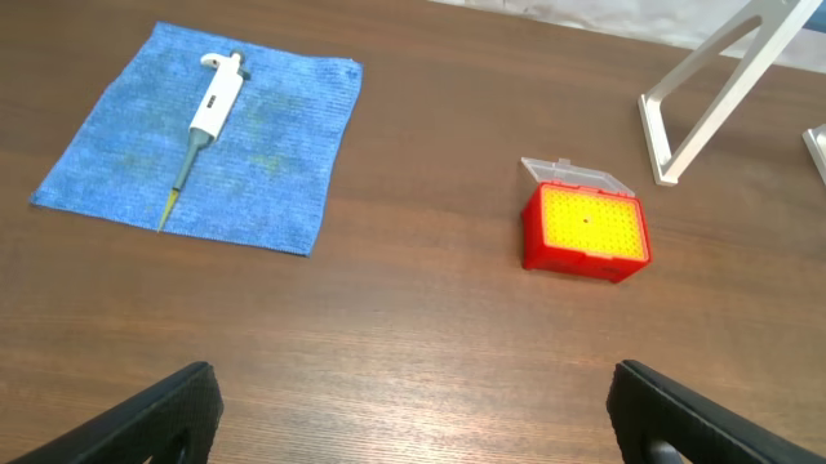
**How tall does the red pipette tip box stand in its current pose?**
I'd say 2.3 in.

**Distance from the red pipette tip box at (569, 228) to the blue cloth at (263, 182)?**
That's roughly 13.9 in.

